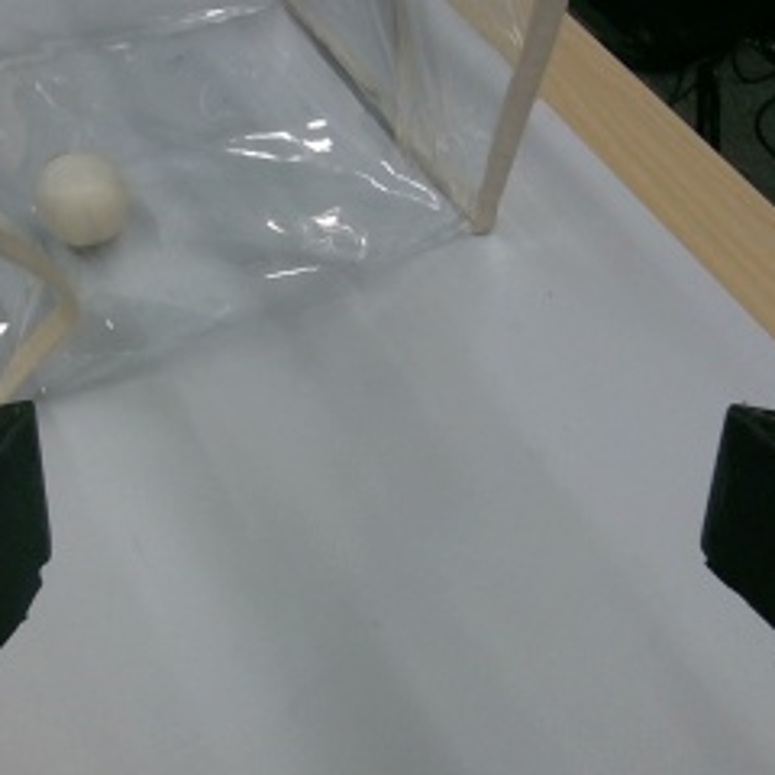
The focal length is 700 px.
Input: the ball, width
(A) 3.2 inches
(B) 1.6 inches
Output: (B) 1.6 inches
